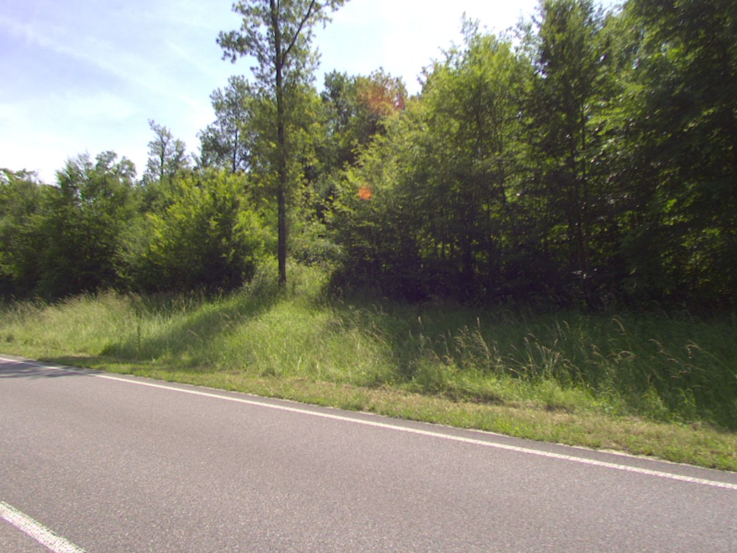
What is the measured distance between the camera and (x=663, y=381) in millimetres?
8663

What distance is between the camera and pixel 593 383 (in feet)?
30.3

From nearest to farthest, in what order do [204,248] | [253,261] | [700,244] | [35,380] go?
[35,380] < [700,244] < [204,248] < [253,261]

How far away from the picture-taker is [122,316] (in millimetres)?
20117

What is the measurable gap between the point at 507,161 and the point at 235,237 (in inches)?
453

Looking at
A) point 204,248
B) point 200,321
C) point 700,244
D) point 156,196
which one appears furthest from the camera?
point 156,196

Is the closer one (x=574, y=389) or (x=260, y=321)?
(x=574, y=389)

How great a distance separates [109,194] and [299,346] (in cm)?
1832

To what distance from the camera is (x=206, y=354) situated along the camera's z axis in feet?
42.5

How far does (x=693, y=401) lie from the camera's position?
7.20 metres

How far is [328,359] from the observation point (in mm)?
12269

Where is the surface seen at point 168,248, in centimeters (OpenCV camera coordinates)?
(-796, -106, 2232)

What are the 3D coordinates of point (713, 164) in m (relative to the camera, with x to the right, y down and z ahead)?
(5.86, -1.85, 10.11)

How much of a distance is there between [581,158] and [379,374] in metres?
7.25

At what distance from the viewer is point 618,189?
1561 cm

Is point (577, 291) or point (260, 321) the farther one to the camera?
point (260, 321)

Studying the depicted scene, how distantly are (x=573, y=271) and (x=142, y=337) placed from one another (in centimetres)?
1280

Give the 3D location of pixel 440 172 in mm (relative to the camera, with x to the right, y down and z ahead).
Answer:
(1844, -2590, 14861)

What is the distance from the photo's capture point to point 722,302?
11671 millimetres

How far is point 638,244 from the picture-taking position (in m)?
13.6

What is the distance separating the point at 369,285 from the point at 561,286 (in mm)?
5802

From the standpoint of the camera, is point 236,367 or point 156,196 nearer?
point 236,367

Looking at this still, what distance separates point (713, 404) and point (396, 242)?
36.0 ft
